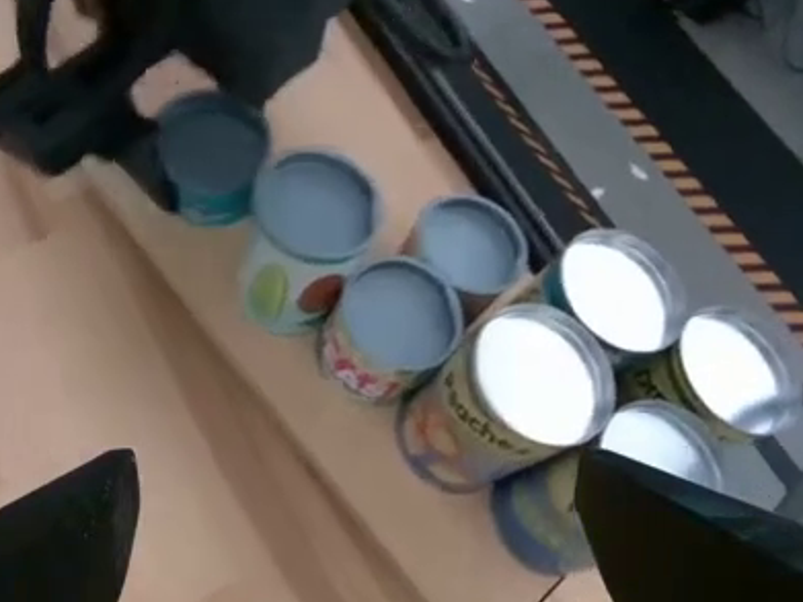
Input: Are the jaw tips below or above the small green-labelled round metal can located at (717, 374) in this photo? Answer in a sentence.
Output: In the photo, the jaw tips are below the small green-labelled round metal can located at (717, 374).
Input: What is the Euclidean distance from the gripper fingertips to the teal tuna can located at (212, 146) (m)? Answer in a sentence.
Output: From the fingertips, the distance to the teal tuna can located at (212, 146) comes to 0.284m.
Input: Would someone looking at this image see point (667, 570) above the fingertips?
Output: No.
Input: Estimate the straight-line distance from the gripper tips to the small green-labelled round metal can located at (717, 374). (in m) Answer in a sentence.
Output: The Euclidean distance from the gripper fingertips to the small green-labelled round metal can located at (717, 374) is 0.288m.
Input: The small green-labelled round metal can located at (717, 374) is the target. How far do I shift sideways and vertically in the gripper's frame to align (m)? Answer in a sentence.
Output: The alignment correction needed for the small green-labelled round metal can located at (717, 374) in the gripper frame is 0.190m to the right and 0.065m down.
